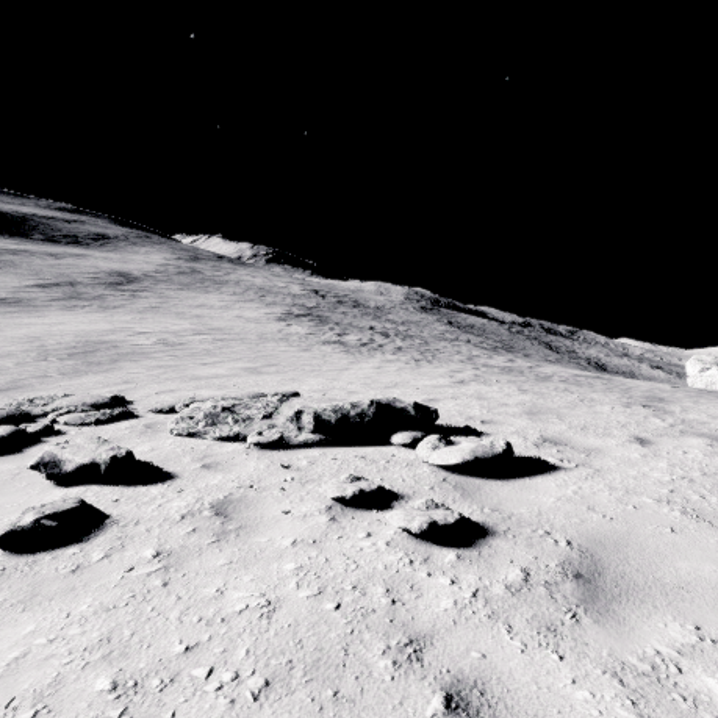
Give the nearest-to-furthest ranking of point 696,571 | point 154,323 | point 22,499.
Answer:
point 696,571 → point 22,499 → point 154,323

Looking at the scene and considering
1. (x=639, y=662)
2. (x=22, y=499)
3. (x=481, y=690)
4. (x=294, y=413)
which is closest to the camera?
(x=481, y=690)

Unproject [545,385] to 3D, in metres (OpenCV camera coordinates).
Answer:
(4.99, 0.73, 13.51)

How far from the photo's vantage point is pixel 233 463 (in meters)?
5.75

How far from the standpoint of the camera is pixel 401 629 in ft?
8.56

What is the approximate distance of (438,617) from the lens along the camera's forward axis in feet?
8.90

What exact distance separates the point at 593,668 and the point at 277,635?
4.95 feet

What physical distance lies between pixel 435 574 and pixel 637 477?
2.86 meters

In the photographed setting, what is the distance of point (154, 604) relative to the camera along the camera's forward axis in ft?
9.61

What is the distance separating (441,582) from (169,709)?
161 centimetres

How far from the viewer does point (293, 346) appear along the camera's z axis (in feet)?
81.6

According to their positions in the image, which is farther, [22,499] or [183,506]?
[22,499]

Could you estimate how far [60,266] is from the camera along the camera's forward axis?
51.9 metres

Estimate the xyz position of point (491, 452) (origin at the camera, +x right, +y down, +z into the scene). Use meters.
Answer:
(1.36, 0.97, 5.14)

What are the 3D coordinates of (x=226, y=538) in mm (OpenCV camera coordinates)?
(-1000, 1353, 3749)

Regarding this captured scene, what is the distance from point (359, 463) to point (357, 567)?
7.75 ft

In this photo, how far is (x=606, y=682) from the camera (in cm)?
221

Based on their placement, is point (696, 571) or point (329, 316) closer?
point (696, 571)

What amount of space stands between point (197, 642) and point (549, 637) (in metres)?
1.78

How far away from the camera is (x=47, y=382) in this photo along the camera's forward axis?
12862mm

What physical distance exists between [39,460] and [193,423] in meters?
2.13

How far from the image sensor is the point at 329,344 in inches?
1088

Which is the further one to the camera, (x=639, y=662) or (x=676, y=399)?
(x=676, y=399)
